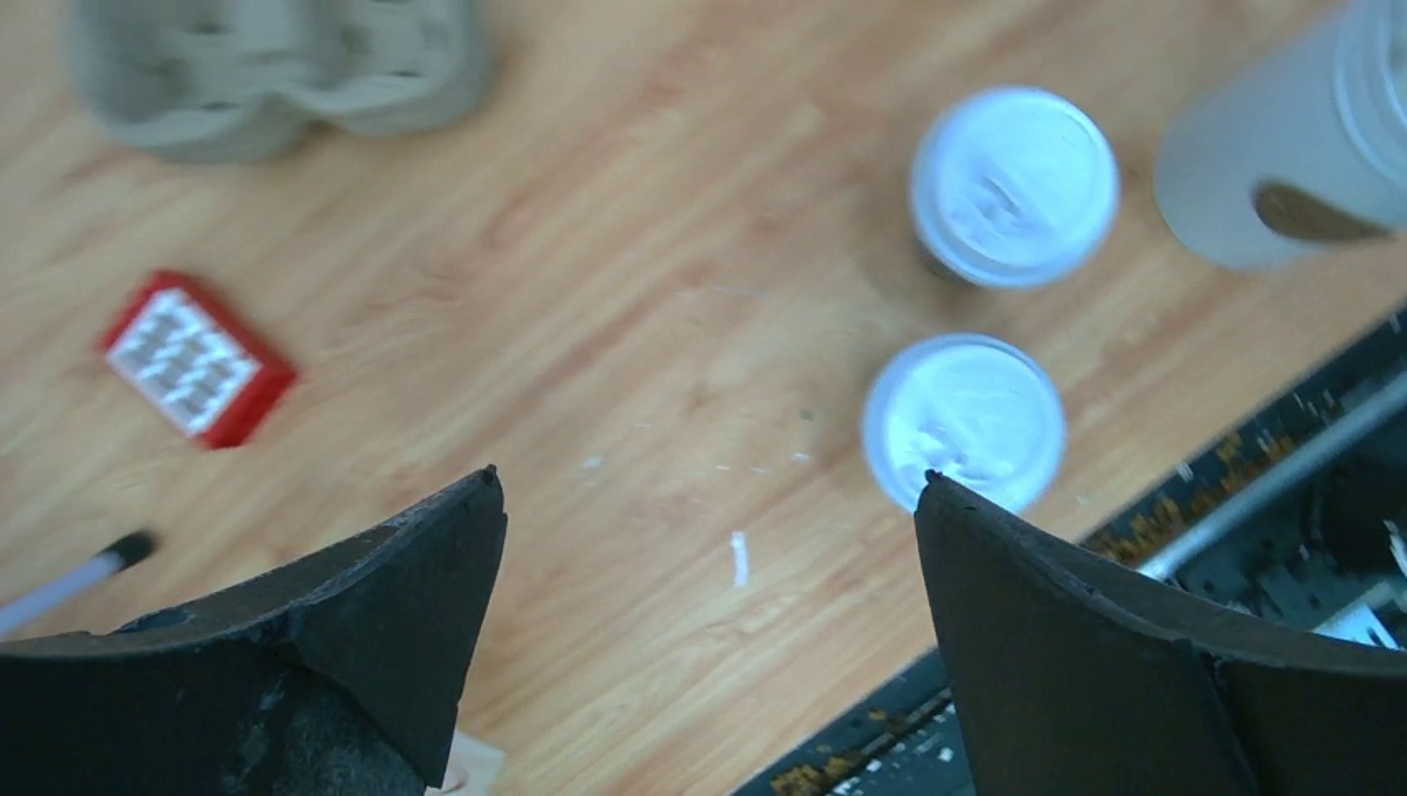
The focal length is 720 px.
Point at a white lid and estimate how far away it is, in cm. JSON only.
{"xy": [1012, 183], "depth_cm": 31.8}
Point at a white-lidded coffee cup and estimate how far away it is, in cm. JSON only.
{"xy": [1281, 156], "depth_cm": 31.5}
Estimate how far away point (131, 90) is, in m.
0.389
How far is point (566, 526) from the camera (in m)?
0.441
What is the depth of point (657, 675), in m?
0.437
